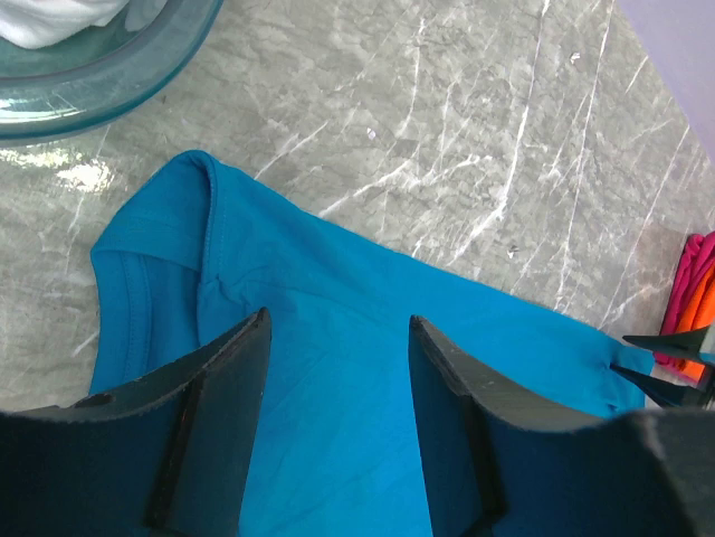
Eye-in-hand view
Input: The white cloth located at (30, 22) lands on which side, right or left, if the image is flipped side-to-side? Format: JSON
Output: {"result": "right"}
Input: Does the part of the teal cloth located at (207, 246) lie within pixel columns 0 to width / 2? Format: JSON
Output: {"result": "yes"}
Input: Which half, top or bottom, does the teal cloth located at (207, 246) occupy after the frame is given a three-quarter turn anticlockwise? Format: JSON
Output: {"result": "top"}
